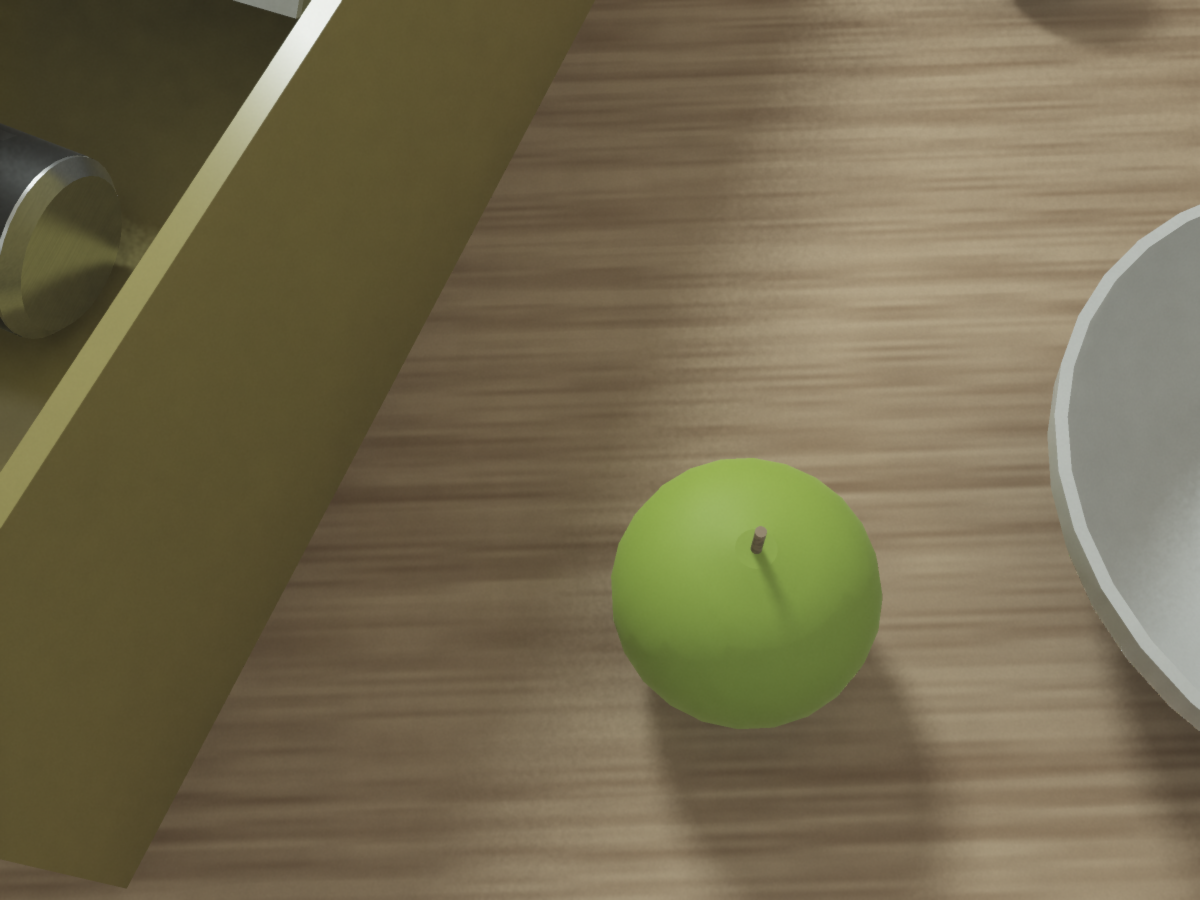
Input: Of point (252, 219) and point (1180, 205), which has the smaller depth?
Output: point (252, 219)
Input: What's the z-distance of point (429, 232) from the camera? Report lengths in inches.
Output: 13.0
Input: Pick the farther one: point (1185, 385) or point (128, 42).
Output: point (128, 42)
